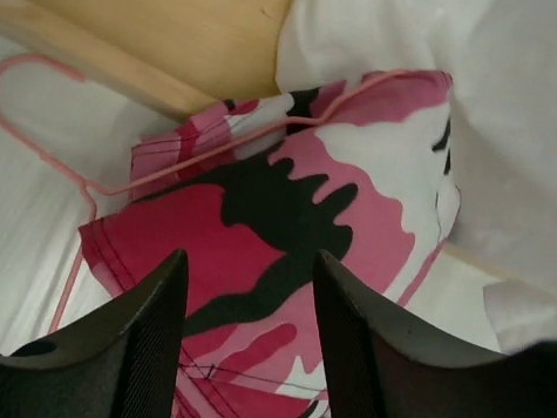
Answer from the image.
### What depth does the camera see the trousers @ (282,214) at, in cm? Reply in plain English.
The camera is 25.2 cm from the trousers @ (282,214).

### how much further back is the point at (291,71) compared to the point at (244,305)
I need it in cm. Reply in plain English.
The point at (291,71) sits 9.0 cm further back.

### Find the real distance, not the image one, between the point at (283,209) and the trousers @ (282,214). I need it in cm. Reply in plain English.
About 0.3 cm, straight-line.

